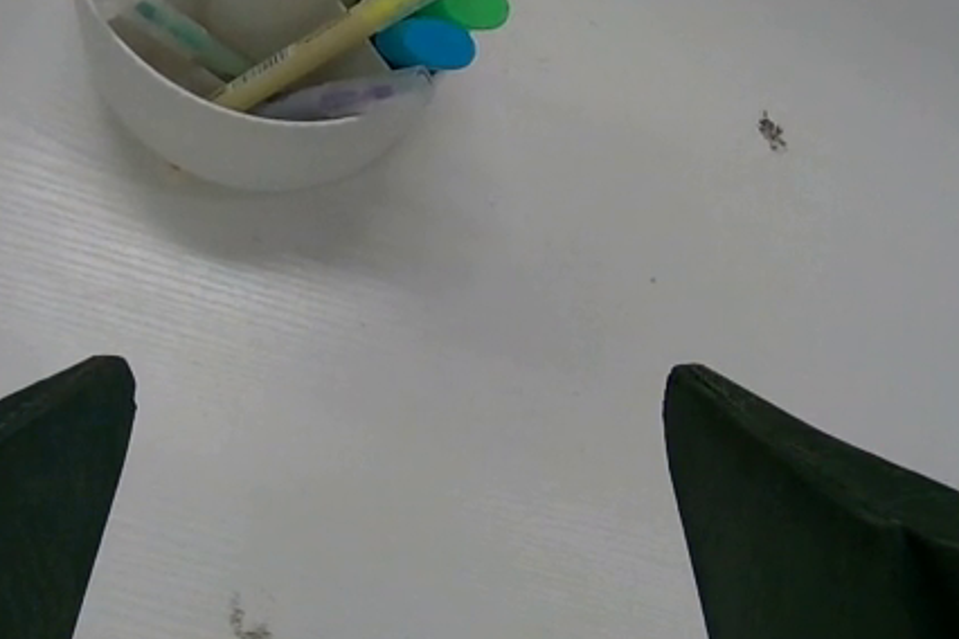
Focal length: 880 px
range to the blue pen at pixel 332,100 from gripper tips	17 centimetres
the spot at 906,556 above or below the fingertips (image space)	below
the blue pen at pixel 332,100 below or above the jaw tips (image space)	above
